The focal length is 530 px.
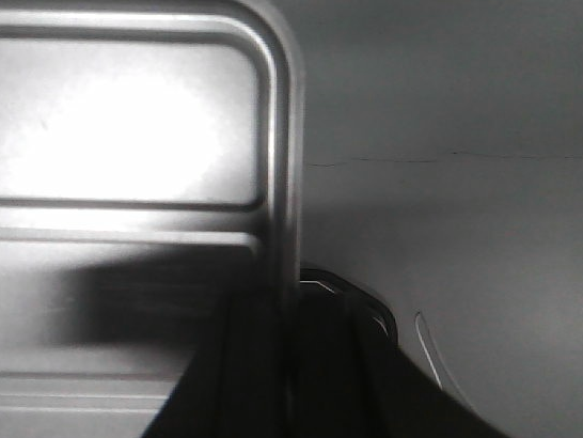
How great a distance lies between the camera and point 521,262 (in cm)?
96.4

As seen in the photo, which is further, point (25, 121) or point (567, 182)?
point (567, 182)

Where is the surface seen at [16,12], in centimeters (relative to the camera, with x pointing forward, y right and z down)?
(10.7, -5.7, -4.3)

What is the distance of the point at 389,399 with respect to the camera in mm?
75

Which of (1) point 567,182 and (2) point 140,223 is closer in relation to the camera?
(2) point 140,223

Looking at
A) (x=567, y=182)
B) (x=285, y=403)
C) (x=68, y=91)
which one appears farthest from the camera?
(x=567, y=182)

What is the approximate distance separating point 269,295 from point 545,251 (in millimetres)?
973

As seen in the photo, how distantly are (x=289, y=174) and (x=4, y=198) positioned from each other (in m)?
0.073

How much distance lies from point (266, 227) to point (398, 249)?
85.0cm

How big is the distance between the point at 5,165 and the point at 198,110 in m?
0.048

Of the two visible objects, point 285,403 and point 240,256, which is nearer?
point 285,403

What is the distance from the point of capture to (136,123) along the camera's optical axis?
0.386 ft

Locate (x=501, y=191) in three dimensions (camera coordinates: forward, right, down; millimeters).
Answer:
(946, 372, -49)

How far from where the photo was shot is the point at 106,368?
0.146 metres

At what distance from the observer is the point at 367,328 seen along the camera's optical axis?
97mm

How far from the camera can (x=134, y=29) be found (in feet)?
0.358

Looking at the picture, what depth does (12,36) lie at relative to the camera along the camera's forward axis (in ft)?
0.369

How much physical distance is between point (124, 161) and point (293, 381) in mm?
65

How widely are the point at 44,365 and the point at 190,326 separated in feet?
0.144

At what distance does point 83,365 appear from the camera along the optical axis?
0.478 ft

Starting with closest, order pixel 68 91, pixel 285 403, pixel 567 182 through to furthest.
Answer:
pixel 285 403, pixel 68 91, pixel 567 182

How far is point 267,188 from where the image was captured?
0.390 feet

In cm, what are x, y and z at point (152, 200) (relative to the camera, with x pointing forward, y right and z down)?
(13.3, -3.5, -0.5)
